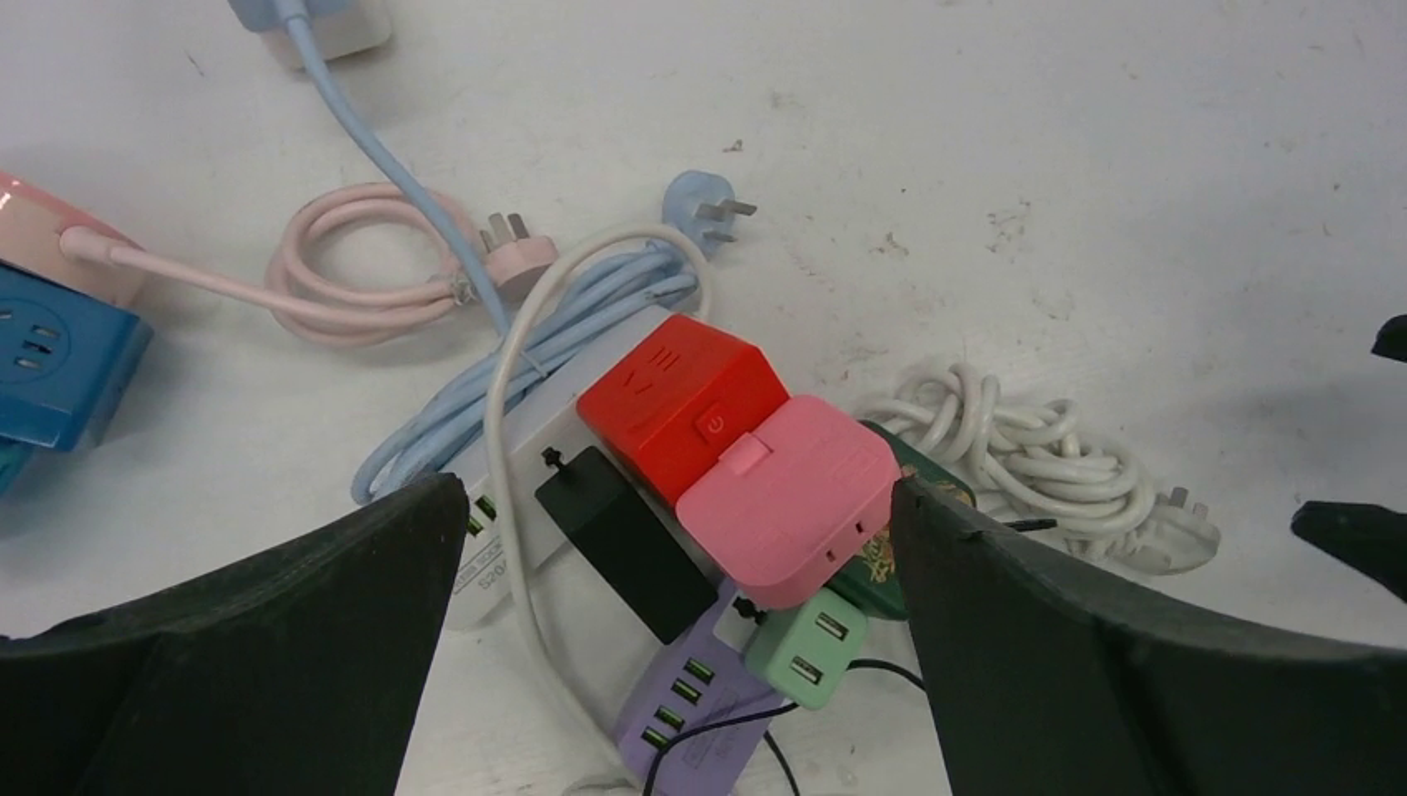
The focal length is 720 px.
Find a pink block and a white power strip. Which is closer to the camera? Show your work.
Pink block: at (783, 509), depth ≈ 22.6 cm
White power strip: at (545, 427), depth ≈ 28.6 cm
Compare the depths: 22.6 < 28.6
Answer: pink block
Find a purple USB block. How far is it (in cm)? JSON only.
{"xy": [696, 689], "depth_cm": 29.1}
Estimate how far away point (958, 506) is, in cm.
11.8
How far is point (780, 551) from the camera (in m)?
0.217
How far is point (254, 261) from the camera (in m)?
0.338
